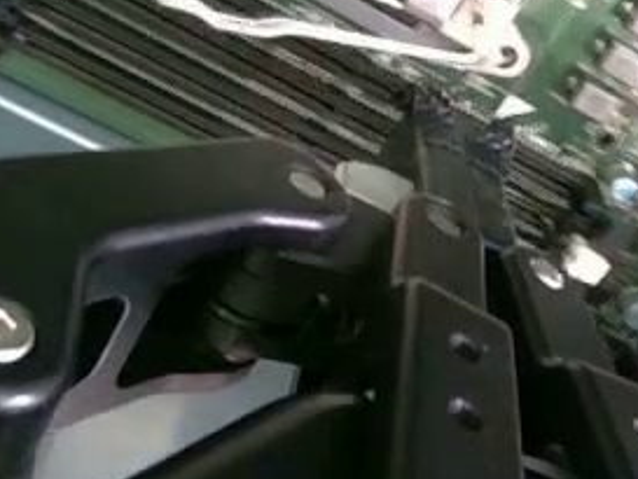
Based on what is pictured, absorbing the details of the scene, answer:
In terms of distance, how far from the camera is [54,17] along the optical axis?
207mm

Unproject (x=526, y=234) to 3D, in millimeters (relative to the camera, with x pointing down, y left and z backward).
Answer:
(-1, -51, -227)

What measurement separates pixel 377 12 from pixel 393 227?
9.6 centimetres

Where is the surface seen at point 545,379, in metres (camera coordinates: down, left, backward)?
(0.016, -0.025, -0.102)

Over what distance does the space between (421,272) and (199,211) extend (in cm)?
2.6

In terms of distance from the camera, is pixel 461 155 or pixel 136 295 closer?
pixel 136 295

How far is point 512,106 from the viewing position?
21.3cm

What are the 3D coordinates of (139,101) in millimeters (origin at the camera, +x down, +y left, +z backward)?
(-32, 41, -217)

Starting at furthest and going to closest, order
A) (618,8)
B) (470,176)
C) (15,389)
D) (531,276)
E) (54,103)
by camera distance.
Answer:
(54,103) → (618,8) → (470,176) → (531,276) → (15,389)

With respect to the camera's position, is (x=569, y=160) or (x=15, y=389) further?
(x=569, y=160)

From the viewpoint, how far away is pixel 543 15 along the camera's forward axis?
0.200 meters

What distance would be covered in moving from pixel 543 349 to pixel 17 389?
0.059 metres

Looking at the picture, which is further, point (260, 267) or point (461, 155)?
point (461, 155)

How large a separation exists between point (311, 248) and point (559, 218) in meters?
0.127

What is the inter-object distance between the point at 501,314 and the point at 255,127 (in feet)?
0.377

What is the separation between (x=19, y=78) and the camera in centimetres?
21.6

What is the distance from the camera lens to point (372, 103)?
21.4cm

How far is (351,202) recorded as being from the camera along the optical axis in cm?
12.3

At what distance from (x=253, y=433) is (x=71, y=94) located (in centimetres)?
15.5

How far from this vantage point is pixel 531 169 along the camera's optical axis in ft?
0.717

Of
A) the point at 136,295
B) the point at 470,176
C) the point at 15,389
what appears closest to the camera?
the point at 15,389

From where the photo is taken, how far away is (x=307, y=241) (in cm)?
10.9

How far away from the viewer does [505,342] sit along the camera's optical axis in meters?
0.097
